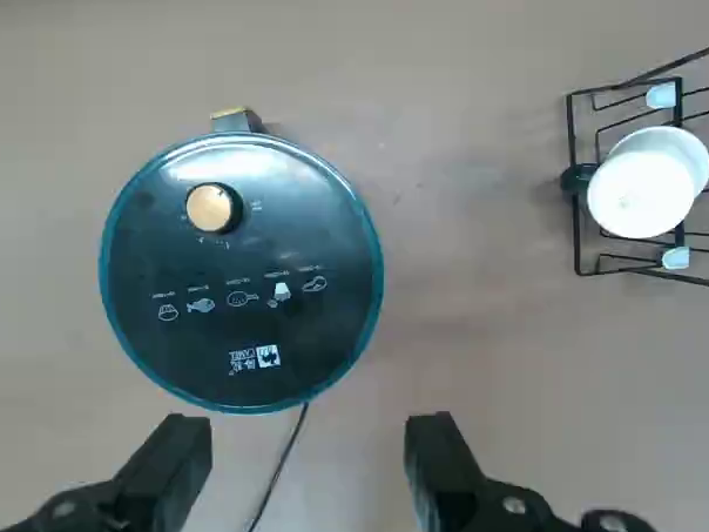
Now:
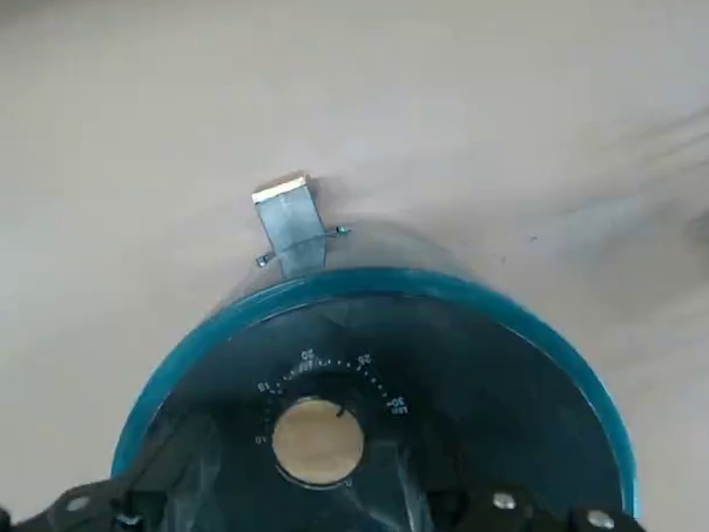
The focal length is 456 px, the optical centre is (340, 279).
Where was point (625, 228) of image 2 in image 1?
[487, 183]
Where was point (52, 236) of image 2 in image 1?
[69, 143]
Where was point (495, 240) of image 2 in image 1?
[393, 181]
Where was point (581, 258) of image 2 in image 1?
[454, 202]
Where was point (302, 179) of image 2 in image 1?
[243, 108]
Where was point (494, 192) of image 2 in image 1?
[395, 146]
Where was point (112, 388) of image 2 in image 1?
hidden
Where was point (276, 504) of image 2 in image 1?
[189, 255]
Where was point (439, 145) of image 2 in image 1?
[358, 107]
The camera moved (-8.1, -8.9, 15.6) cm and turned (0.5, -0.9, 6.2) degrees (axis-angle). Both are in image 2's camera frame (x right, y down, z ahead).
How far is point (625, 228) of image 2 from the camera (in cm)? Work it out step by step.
In image 1: (487, 183)
Lens distortion: small
Without the rotation = (487, 183) rotated by (-0.5, 0.9, -6.2) degrees = (484, 171)
Shift in x = 484 - 625 = -141 px
Pixels from centre = 484 - 340 = 144 px
Depth = (focal length * move right - pixels from centre * move ahead) / shift = (456 * (-8.1) - 144 * 15.6) / (-141) = (-3693.6 - 2246.4) / (-141) = -5940 / (-141) = 42.1 cm
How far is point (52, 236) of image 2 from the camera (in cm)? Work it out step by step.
In image 1: (69, 143)
Lens distortion: small
Without the rotation = (69, 143) rotated by (-0.5, 0.9, -6.2) degrees = (67, 178)
Shift in y = 178 - 236 = -58 px
Pixels from centre = 178 - 279 = -101 px
Depth = (focal length * move down - pixels from centre * move ahead) / shift = (456 * (-8.9) - (-101) * 15.6) / (-58) = (-4058.4 - (-1575.6)) / (-58) = -2482.8 / (-58) = 42.8 cm
